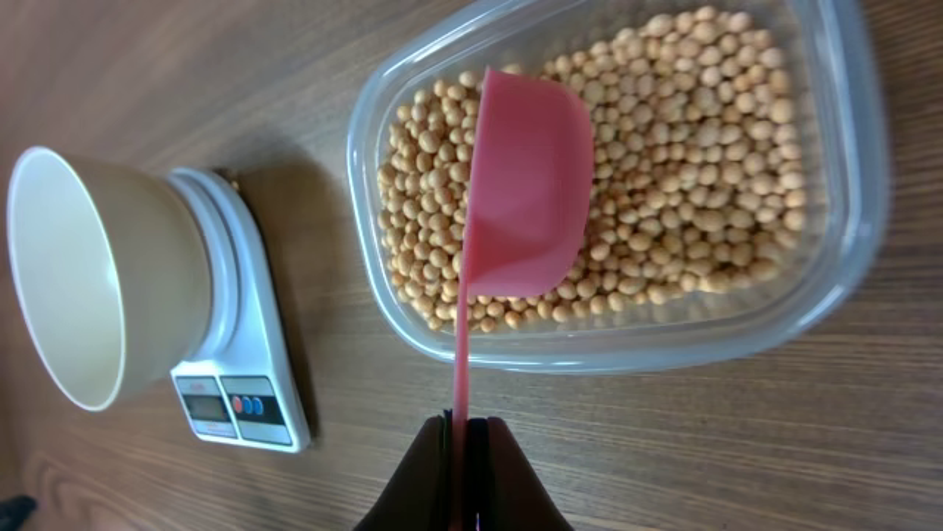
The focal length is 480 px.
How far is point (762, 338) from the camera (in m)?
0.119
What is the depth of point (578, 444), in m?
0.233
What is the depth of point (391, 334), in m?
0.290
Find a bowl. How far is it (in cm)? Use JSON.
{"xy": [123, 294], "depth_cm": 25.5}
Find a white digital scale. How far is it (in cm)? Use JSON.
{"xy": [233, 382], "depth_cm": 35.9}
